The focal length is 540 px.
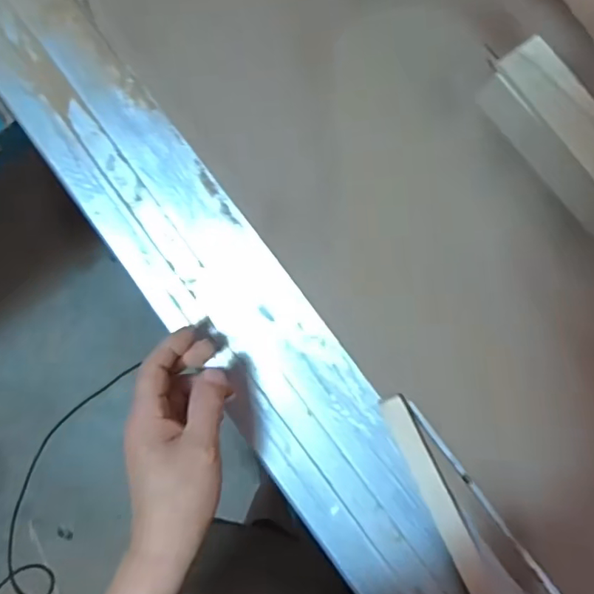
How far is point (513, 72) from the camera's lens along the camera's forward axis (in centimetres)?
42.6

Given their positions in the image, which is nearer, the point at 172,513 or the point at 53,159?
the point at 172,513

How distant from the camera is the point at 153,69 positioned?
467mm

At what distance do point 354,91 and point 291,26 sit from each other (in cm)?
8.0

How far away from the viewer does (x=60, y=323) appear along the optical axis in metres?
1.333

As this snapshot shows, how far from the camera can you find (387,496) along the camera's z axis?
50.2 cm

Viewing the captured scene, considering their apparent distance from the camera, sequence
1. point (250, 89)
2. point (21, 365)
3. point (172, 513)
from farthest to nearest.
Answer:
point (21, 365)
point (250, 89)
point (172, 513)

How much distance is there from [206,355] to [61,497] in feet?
3.808

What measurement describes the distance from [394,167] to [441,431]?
234mm

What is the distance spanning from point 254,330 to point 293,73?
9.12 inches

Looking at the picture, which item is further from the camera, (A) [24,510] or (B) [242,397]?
(A) [24,510]

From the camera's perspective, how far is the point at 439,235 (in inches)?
19.85

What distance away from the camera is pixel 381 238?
501 mm

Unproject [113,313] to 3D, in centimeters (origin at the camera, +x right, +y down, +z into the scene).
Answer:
(-48.8, 3.8, 138.1)

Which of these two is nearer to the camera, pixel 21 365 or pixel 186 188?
pixel 186 188

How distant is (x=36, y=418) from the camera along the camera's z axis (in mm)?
1359

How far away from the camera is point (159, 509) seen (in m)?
0.380

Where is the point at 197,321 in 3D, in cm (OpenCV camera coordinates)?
(-9.3, 1.9, 49.2)

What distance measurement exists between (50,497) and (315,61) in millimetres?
1330

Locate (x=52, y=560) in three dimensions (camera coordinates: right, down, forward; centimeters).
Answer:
(-62.2, 65.4, 137.4)

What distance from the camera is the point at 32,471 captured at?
4.481 ft

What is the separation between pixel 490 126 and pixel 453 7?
10.9 centimetres

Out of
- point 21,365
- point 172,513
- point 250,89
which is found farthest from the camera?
point 21,365
